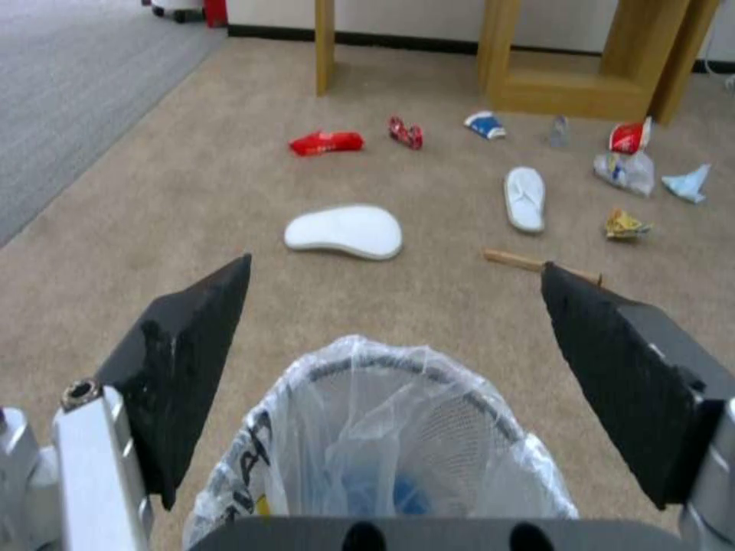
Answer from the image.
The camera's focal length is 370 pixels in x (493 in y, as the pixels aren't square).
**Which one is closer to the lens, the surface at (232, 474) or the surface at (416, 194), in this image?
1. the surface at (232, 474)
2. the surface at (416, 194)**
1

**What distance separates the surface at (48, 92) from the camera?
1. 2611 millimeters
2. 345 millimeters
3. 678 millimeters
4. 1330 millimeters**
4

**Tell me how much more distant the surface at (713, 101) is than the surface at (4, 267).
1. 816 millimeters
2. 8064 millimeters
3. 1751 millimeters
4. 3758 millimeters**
1

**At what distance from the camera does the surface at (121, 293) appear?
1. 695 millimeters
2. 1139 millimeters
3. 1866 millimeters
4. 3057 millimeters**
1

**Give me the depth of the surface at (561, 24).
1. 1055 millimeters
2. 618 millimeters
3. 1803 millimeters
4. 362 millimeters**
3

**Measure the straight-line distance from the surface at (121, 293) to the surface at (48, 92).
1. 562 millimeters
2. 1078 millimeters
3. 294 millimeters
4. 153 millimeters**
2

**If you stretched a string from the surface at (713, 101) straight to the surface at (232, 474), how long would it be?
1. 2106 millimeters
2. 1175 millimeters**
1

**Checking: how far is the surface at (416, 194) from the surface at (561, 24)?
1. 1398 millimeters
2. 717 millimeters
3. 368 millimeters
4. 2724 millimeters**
1

